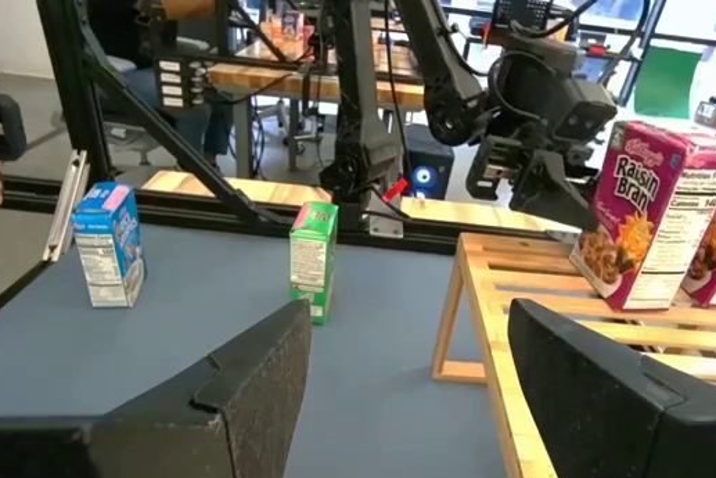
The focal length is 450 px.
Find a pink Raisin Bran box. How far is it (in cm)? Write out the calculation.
Position in the image: (668, 168)
Edge pixels: (620, 309), (680, 133)
Apparent size = sqrt((680 - 620)^2 + (309 - 133)^2) = 186 px
Physical size: about 12.0 cm
Distance from the camera = focal length * physical size / apparent size = 450 * 12.0 / 186 = 29.0 cm
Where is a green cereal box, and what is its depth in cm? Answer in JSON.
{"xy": [315, 229], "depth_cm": 45.7}
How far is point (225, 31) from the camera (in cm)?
169.0
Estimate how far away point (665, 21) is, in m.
3.98
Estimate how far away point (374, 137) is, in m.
0.60
